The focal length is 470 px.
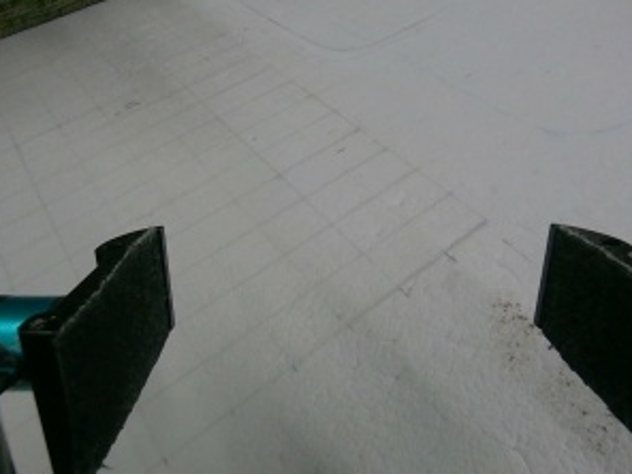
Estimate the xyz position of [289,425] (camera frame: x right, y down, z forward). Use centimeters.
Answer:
(-0.8, 5.8, 14.3)

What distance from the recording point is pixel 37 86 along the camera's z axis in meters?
0.284

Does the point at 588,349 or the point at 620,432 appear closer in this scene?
the point at 588,349

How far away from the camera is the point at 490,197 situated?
19.4 cm

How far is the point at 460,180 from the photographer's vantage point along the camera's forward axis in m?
0.201

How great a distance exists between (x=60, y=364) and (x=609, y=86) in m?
0.266

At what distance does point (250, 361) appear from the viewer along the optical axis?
0.157 metres

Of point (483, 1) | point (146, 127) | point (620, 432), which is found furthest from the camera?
point (483, 1)

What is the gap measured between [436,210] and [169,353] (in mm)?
117

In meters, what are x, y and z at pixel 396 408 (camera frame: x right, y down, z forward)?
(0.024, 0.053, 0.143)

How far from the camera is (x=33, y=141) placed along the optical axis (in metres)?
0.247

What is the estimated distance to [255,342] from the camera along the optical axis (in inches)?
6.34

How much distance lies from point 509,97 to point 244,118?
0.444 ft

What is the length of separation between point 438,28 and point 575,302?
9.38 inches

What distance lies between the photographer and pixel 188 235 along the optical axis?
19.5 centimetres

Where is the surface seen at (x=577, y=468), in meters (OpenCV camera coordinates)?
(0.072, 0.064, 0.129)

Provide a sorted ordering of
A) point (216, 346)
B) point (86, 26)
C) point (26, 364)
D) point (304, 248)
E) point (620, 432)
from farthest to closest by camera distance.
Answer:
point (86, 26), point (304, 248), point (216, 346), point (620, 432), point (26, 364)

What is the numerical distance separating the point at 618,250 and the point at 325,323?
9.8 centimetres

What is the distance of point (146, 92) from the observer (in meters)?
0.268

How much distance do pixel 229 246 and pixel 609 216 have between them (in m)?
0.150

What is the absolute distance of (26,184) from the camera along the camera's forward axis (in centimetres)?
22.5

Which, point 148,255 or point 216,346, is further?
point 216,346

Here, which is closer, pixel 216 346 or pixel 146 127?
pixel 216 346
